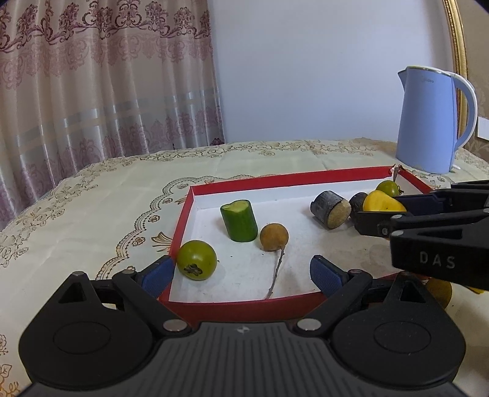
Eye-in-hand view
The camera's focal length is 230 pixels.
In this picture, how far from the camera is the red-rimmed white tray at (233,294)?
17.8 centimeters
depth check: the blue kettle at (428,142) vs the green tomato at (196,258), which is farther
the blue kettle
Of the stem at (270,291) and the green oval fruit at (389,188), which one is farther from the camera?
the green oval fruit
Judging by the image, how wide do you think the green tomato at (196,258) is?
3.4 centimeters
